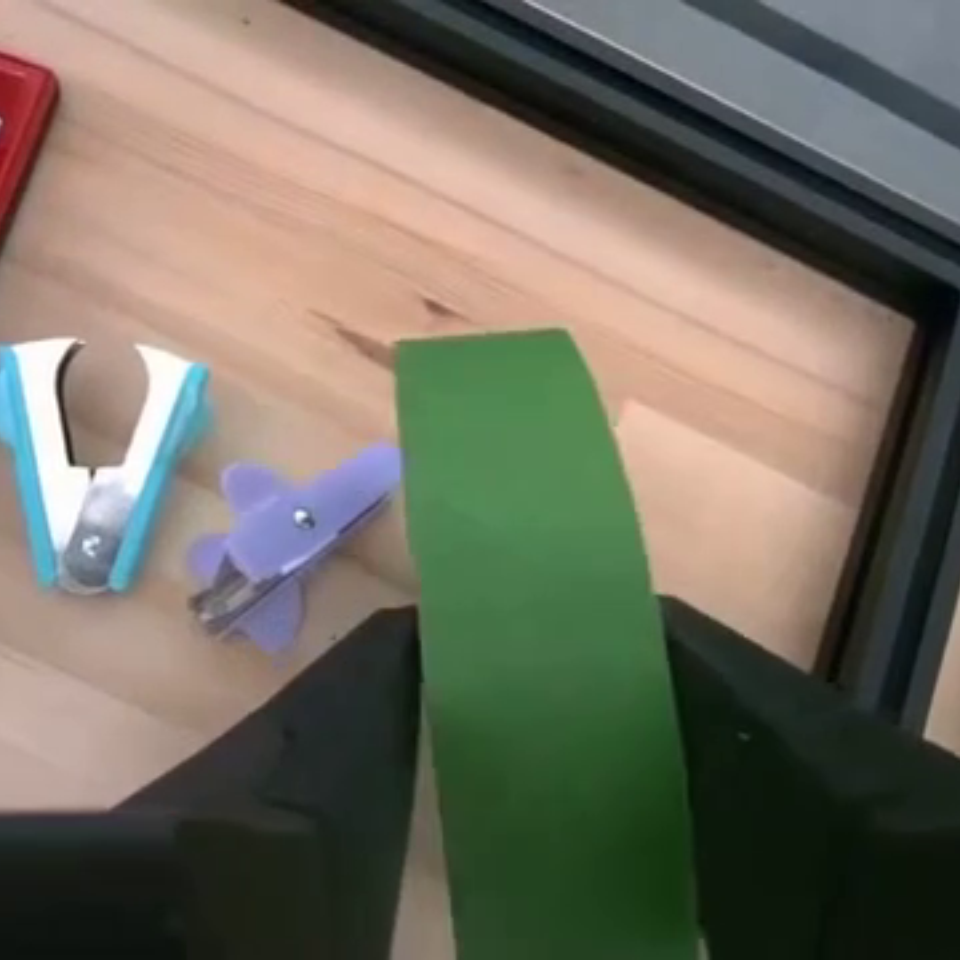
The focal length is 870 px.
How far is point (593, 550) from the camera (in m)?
0.095
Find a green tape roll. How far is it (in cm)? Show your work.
Position in the image: (561, 785)
Edges: (424, 666), (659, 636)
Apparent span = sqrt((659 - 424)**2 + (666 - 636)**2) = 237 px
Real span ~ 2.5 cm
Distance = focal length * real span / apparent span = 870 * 2.5 / 237 = 9.2 cm
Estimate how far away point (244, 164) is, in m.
0.228
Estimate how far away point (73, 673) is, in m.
0.191
